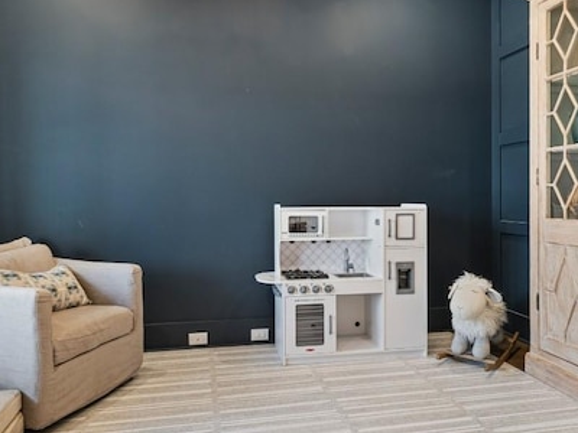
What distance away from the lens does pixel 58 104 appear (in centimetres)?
359

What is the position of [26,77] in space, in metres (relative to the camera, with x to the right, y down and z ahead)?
(-1.88, -1.00, 3.54)

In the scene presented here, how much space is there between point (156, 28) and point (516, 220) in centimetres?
314

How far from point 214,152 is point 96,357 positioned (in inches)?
66.6

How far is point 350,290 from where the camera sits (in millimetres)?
3585

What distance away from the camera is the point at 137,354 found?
10.6 feet

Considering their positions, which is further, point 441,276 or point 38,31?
point 441,276

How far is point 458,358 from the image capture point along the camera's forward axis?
353 centimetres

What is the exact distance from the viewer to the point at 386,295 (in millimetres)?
3624

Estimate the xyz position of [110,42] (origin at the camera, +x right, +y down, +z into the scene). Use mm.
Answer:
(-1319, -1289, 3628)

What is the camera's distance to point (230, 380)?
3234 mm

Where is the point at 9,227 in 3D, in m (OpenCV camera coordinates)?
(-2.00, 0.07, 3.59)

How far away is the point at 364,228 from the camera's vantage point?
3.90 metres

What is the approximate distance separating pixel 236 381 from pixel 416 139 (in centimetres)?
237

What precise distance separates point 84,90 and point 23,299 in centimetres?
180

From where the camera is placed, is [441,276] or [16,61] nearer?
[16,61]

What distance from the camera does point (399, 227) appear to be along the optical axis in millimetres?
3622

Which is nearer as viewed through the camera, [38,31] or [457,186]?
[38,31]

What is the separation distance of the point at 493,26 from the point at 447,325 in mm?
2560

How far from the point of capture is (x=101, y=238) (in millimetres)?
3706

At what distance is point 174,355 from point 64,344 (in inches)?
48.7
